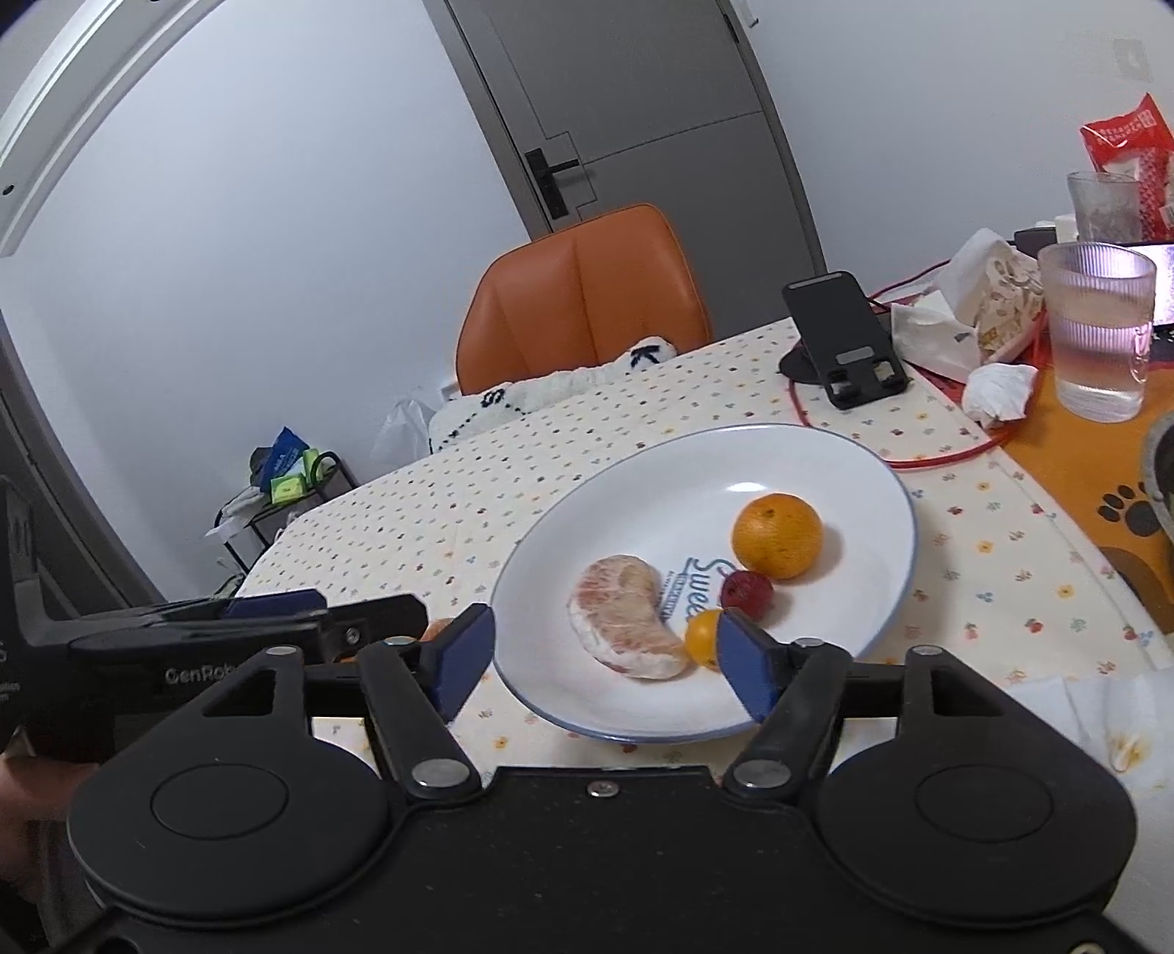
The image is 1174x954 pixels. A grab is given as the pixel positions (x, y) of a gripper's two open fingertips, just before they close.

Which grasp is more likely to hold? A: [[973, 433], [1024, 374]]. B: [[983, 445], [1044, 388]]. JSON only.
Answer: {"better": "B", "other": "blocked"}

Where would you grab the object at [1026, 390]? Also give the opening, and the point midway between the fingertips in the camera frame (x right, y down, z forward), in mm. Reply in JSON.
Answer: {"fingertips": [[964, 423], [1049, 401]], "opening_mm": 66, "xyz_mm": [246, -45, 265]}

